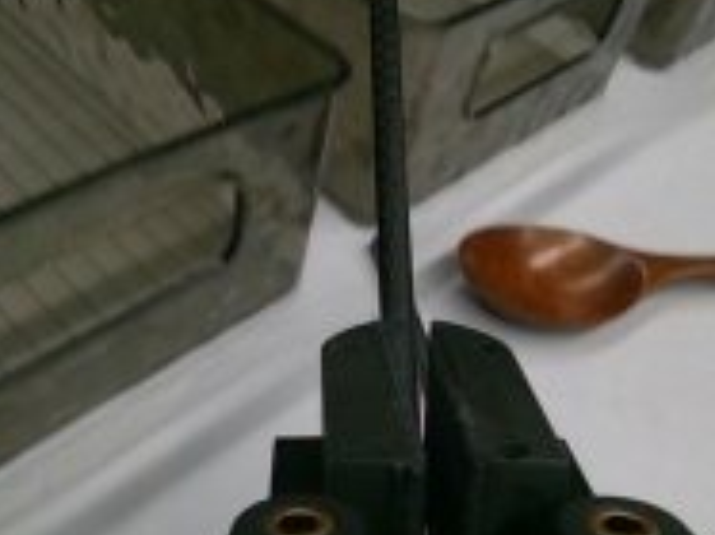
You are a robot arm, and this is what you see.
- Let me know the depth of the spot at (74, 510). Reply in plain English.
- The spot at (74, 510) sits 201 mm from the camera.
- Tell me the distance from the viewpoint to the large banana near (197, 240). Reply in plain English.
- No large banana in view, so I can't say.
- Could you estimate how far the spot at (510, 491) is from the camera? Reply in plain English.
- From the viewpoint of this photo, the spot at (510, 491) is 76 mm away.
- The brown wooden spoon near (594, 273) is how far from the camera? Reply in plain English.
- The brown wooden spoon near (594, 273) appears at a camera distance of 266 mm.
